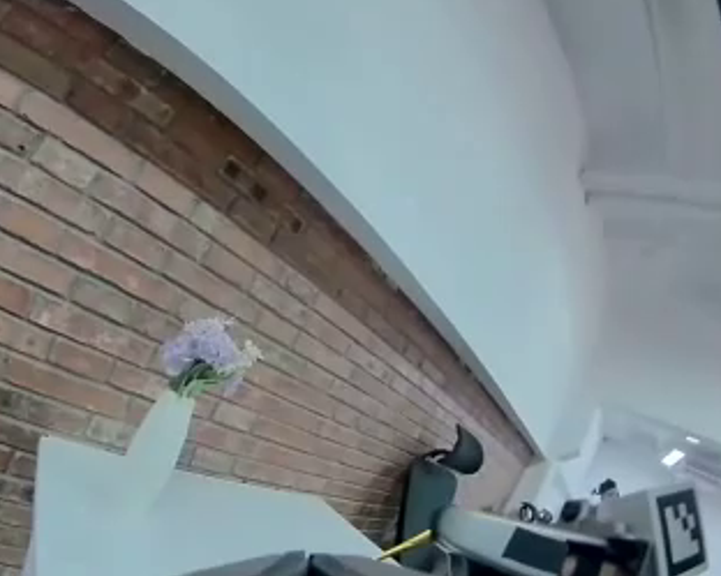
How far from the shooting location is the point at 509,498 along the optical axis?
8.628ft

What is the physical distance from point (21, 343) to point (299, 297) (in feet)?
1.974

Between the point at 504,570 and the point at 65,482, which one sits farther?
the point at 65,482

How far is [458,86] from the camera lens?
1.009m

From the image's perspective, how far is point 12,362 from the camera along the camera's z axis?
42.0cm

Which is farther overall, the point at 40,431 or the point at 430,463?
the point at 430,463

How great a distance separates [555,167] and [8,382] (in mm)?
2130

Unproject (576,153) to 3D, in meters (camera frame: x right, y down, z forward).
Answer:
(1.229, -0.808, 1.921)

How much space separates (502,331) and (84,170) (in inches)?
56.58

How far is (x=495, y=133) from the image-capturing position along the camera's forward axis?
1.190 m

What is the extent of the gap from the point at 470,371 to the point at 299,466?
0.961 m

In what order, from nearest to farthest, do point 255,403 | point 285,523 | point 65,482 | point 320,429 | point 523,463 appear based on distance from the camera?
point 65,482
point 285,523
point 255,403
point 320,429
point 523,463

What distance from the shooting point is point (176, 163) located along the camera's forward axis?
2.059 ft

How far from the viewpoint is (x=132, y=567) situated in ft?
0.937

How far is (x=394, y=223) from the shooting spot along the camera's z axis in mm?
859

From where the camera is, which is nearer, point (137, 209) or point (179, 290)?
point (137, 209)

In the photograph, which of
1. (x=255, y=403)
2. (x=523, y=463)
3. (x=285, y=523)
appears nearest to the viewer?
(x=285, y=523)

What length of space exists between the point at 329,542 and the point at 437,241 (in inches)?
32.85

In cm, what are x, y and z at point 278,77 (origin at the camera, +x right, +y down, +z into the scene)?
(-13.6, -38.8, 61.1)

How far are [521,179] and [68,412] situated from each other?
1.598m

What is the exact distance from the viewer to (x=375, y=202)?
0.809 metres

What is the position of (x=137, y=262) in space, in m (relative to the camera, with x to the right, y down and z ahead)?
(-0.410, -0.065, 0.585)

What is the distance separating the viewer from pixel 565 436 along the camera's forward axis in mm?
2752
